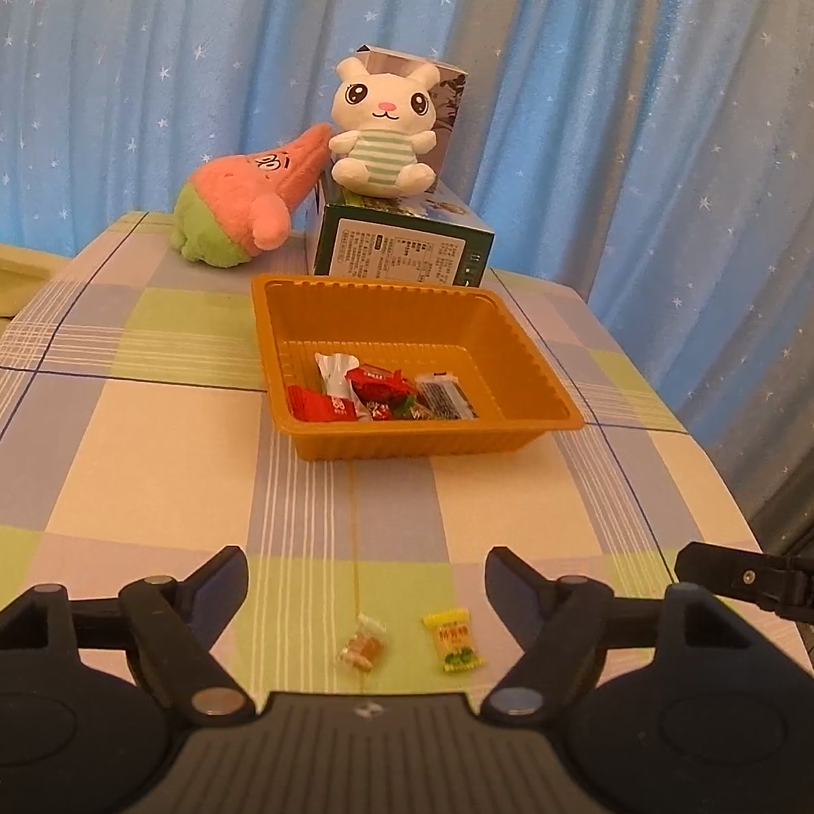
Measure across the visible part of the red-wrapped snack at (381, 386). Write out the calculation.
Physical size ≈ 5.6 cm
Edges: (348, 382), (414, 390)
Apparent size = √((414 − 348)² + (390 − 382)²) = 66 px
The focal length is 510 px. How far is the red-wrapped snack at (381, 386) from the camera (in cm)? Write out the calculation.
Distance from the camera = focal length × physical size / apparent size = 510 × 5.6 / 66 = 43.3 cm
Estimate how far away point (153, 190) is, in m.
0.896
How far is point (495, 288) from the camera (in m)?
0.764
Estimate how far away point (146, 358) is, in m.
0.456
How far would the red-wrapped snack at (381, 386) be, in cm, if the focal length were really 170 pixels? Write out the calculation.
Distance from the camera = focal length × physical size / apparent size = 170 × 5.6 / 66 = 14.4 cm
